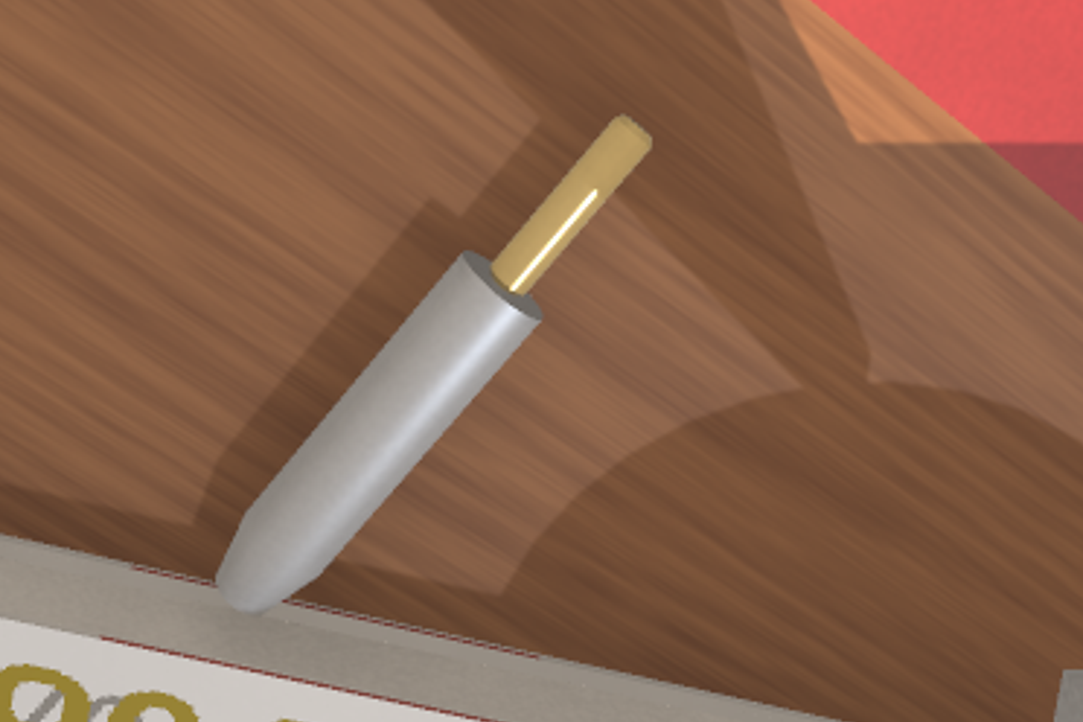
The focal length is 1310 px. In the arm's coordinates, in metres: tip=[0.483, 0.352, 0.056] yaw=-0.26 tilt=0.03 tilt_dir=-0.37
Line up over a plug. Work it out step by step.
Plug: pixel (414, 391)
Going straight down, the gripper lands at: (479, 531)
Gap right in the image ≈ -0.006 m
Gap up in the image ≈ 0.019 m
Image right, in the arm's axes = (cos(yaw), sin(yaw)) = (cos(-0.26), sin(-0.26)) = (0.966, -0.257)
Image up, in the arm's axes = (-sin(yaw), cos(yaw)) = (0.257, 0.966)
Move = gap right × image right + gap up × image up = -0.006 × (0.966, -0.257) + 0.019 × (0.257, 0.966) = (-0.001, 0.020) m
New position = tip + move = (0.483, 0.352) + (-0.001, 0.020) = (0.482, 0.372) m
Length of the move = √((-0.001)² + 0.020²) = 0.02002 m
Lined up before moving (within 0.02 m)? 0.02002 ≥ 0.02, so no
